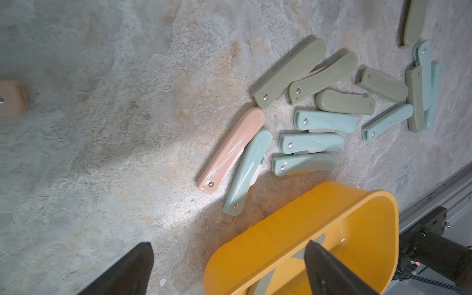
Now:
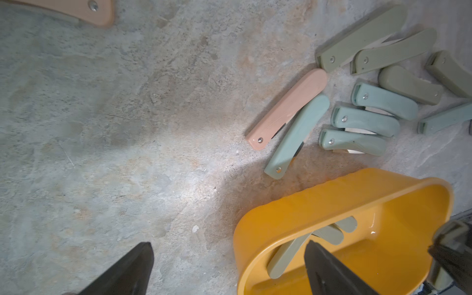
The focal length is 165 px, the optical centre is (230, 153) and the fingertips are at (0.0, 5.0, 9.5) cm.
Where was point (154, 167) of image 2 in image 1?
[103, 234]
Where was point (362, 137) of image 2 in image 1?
[311, 157]
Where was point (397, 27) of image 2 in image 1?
[321, 57]
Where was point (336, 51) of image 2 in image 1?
[268, 88]
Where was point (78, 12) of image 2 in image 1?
out of view
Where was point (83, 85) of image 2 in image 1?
[5, 174]
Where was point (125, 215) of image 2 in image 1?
[80, 290]
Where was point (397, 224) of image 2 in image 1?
[361, 229]
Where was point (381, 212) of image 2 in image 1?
[347, 220]
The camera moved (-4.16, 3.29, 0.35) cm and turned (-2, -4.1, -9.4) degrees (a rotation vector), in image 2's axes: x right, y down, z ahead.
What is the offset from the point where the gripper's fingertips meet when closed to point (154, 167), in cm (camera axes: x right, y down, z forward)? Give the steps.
Match in image 1: (103, 234)
Lens distortion: small
Without the rotation = (103, 234) rotated by (2, 4.1, 9.4) degrees = (112, 204)
Parallax in x = 112 − 154 = -42 px
Pixels from centre = 112 − 230 = -118 px
Depth = (focal length × move right − pixels from centre × move ahead) / parallax = (165 × (-4.16) − (-118) × 0.35) / (-42) = (-686.4 − (-41.3)) / (-42) = -645.1 / (-42) = 15.4 cm
Right of the camera ≈ -7.1 cm
Down from the camera ≈ 1.1 cm
From the fingertips = (right, down, depth) − fingertips = (-7.1, 1.1, 15.4) − (0.0, 5.0, 9.5) = (-7.1, -3.9, 5.9) cm
Would closing now pinch that exact spot? no
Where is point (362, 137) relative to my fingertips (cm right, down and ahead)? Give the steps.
Match in image 1: (311, 157)
Lens distortion: small
Without the rotation = (311, 157) rotated by (2, 4.1, 9.4) degrees = (325, 166)
Parallax in x = 325 − 362 = -37 px
Pixels from centre = 325 − 230 = 95 px
Depth = (focal length × move right − pixels from centre × move ahead) / parallax = (165 × (-4.16) − 95 × 0.35) / (-37) = (-686.4 − 33.25) / (-37) = -719.65 / (-37) = 19.4 cm
Right of the camera = (x − centre x) × depth / focal length = (362 − 230) × 19.4 / 165 = 15.5 cm
Down from the camera = (y − centre y) × depth / focal length = (137 − 153) × 19.4 / 165 = -1.9 cm
From the fingertips = (right, down, depth) − fingertips = (15.5, -1.9, 19.4) − (0.0, 5.0, 9.5) = (15.5, -6.9, 9.9) cm
Would closing now pinch that exact spot? no
